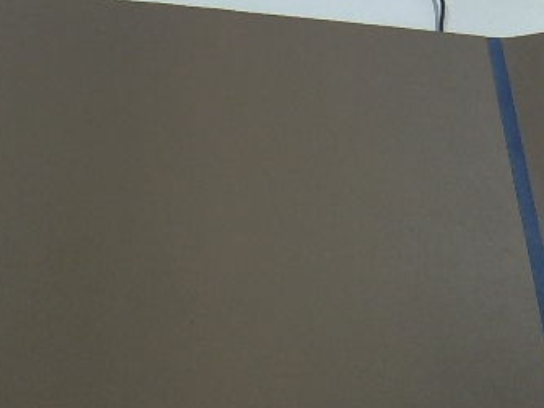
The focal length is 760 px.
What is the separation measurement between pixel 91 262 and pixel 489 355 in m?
0.221

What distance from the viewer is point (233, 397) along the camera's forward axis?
375 millimetres

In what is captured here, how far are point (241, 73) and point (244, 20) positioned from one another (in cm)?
4.9

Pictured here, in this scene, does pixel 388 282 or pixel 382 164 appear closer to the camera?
pixel 388 282

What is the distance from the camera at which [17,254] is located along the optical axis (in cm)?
40.0

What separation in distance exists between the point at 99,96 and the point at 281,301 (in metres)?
0.174

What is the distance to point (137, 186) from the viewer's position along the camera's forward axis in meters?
0.436

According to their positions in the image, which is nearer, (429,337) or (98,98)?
(429,337)

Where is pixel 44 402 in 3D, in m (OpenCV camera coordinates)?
(-0.111, 0.097, 0.358)

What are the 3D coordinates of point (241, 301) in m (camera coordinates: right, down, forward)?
(-0.017, 0.053, 0.405)

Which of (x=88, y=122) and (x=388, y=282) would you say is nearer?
(x=388, y=282)

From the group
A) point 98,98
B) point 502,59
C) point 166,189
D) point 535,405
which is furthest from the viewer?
point 502,59

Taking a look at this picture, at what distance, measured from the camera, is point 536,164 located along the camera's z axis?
49.0cm

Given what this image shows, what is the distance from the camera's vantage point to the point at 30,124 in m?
0.448

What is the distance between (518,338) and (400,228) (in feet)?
0.294

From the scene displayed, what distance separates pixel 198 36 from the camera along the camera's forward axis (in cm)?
50.8

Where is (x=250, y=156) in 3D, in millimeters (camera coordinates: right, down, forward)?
(-13, -28, 460)

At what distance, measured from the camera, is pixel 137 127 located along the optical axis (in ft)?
1.506

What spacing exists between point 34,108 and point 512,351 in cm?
31.0

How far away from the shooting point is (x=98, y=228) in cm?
41.6

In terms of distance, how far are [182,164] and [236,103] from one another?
6.0 cm

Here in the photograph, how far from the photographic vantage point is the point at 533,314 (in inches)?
16.90

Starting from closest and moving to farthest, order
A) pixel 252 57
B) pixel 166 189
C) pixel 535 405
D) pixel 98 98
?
pixel 535 405, pixel 166 189, pixel 98 98, pixel 252 57
